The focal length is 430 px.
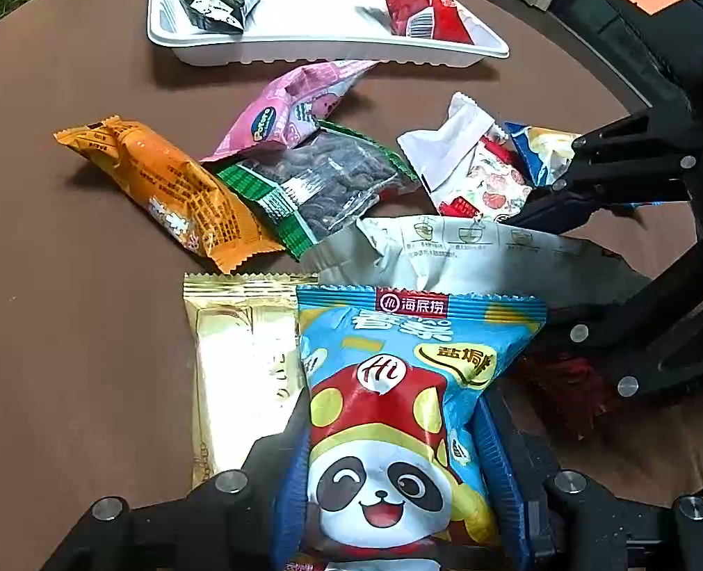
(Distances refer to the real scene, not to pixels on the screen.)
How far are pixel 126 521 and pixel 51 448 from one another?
117 mm

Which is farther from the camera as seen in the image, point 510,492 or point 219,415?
point 219,415

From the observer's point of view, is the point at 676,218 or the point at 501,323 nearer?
the point at 501,323

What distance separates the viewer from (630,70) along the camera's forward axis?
2.192 m

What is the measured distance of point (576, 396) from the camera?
0.532ft

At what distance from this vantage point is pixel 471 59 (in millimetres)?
360

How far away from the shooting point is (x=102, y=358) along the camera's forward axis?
0.171m

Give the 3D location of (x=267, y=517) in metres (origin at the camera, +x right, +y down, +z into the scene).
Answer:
(-0.017, 0.043, 0.072)

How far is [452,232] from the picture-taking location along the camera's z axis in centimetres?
16.9

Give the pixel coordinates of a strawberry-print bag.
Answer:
(475,172)

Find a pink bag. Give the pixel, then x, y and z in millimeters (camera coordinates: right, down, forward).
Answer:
[288, 110], at (-35, -92, 212)

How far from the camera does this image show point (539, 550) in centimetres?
6.0

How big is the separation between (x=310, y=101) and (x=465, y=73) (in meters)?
0.233

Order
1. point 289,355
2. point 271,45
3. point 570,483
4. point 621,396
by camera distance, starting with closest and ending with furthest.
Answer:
point 570,483 → point 621,396 → point 289,355 → point 271,45

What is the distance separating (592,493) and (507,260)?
0.370ft

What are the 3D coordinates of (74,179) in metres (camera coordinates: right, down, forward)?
(-0.171, -0.064, 0.219)

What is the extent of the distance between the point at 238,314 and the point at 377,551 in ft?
0.379

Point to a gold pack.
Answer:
(239,360)

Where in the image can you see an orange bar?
(170,186)

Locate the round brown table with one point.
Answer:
(17,277)

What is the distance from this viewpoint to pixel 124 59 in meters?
0.287

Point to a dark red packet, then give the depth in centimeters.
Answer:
[573,395], 16.3 centimeters

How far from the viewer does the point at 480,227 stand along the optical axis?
16.7 centimetres
